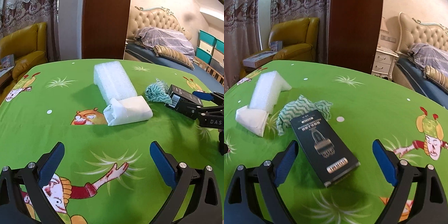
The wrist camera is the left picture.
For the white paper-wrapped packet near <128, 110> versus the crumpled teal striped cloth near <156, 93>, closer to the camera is the white paper-wrapped packet.
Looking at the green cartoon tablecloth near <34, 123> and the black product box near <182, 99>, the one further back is the black product box.
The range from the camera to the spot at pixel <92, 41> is 51.9 cm.
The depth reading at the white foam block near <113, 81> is 17.7 cm.
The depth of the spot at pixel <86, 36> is 48.7 cm.
